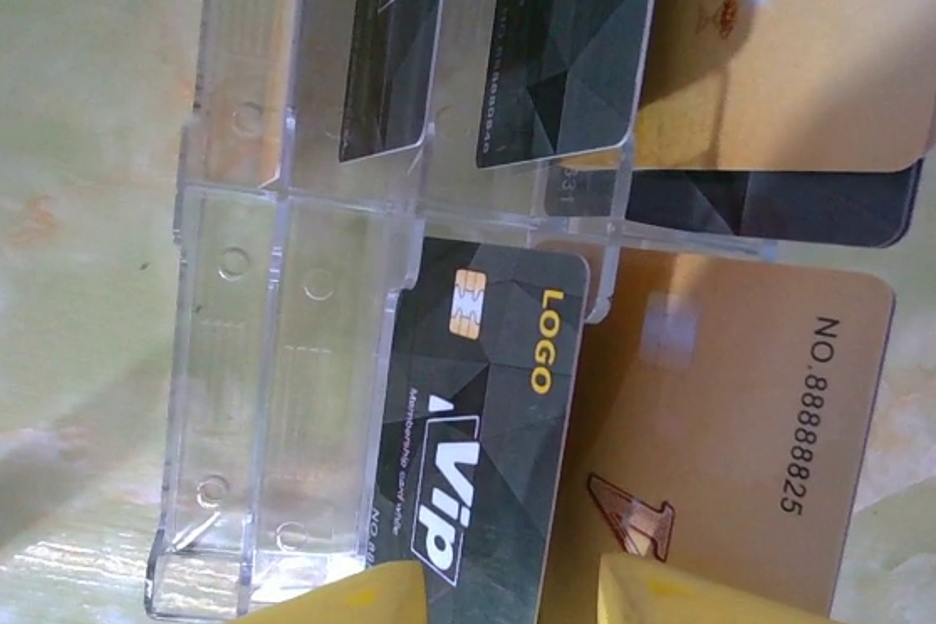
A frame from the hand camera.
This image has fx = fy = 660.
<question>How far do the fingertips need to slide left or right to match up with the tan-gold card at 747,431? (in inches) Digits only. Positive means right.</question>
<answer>1.2</answer>
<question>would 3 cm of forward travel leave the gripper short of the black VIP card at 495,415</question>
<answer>no</answer>
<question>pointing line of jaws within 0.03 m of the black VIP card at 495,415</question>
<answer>yes</answer>
